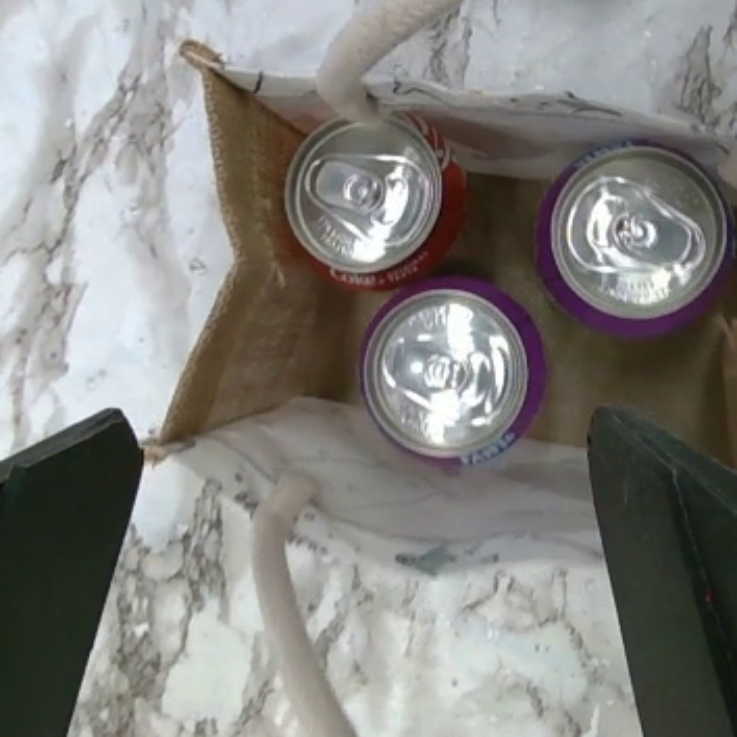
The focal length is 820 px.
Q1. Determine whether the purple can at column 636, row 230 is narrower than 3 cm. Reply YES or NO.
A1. NO

